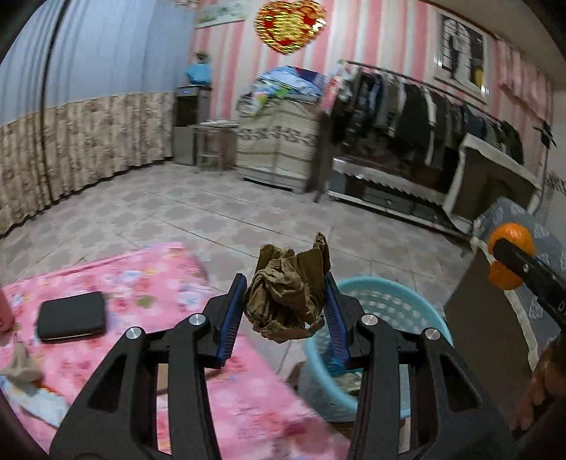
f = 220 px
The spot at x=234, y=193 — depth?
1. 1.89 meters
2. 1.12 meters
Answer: 1
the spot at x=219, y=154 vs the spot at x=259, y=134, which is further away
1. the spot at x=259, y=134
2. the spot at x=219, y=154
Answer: 2
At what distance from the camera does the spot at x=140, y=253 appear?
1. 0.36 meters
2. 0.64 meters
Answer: 1
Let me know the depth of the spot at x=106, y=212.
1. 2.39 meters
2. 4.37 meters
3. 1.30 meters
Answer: 3
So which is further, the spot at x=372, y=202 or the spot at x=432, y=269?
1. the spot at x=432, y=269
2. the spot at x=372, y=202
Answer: 2
